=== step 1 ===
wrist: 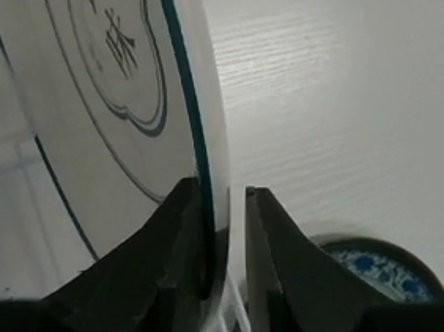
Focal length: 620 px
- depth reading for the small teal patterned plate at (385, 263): 0.383 m
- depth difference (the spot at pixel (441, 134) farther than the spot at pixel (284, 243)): 0.288 m
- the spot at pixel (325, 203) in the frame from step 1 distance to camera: 0.377 m
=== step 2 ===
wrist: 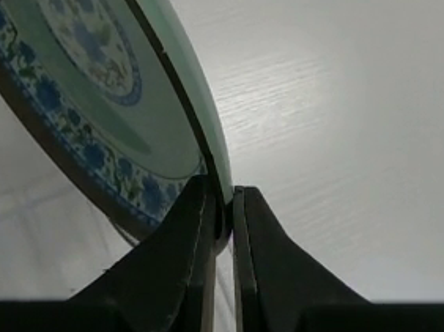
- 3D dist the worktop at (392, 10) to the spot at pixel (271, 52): 0.109 m
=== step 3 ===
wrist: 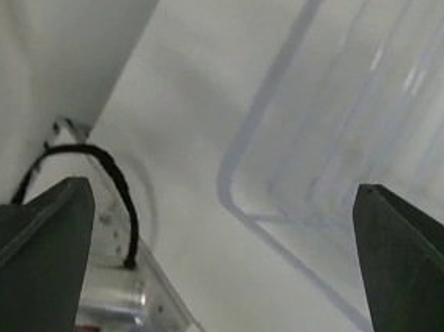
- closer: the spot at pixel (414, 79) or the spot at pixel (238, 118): The spot at pixel (414, 79)
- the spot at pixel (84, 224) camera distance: 0.147 m
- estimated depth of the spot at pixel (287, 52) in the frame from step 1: 0.365 m
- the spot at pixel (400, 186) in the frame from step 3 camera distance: 0.408 m
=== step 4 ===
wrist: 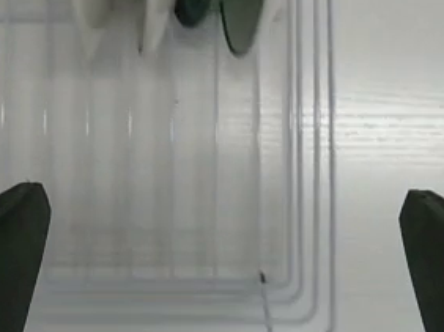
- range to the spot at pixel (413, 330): 0.460 m
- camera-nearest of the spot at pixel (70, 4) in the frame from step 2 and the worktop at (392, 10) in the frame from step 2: The spot at pixel (70, 4) in the frame from step 2
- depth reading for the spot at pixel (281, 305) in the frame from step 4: 0.460 m
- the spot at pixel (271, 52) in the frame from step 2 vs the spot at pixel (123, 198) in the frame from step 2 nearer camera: The spot at pixel (123, 198) in the frame from step 2
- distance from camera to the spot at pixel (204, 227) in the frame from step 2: 0.116 m
